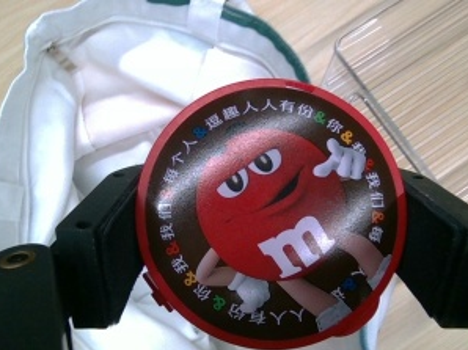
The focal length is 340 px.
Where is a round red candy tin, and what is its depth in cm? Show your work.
Pixel: (270, 206)
Opposite edges: (137, 213), (405, 213)
Span in pixels = 405 − 137 = 268 px
Actual span ≈ 6.7 cm
Distance = focal length × actual span ÷ span in pixels = 340 × 6.7 ÷ 268 = 8.5 cm
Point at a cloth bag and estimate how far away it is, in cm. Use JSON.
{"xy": [127, 58], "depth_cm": 26.8}
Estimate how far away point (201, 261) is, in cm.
8.3
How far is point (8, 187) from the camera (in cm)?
22.3
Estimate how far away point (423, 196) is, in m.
0.084
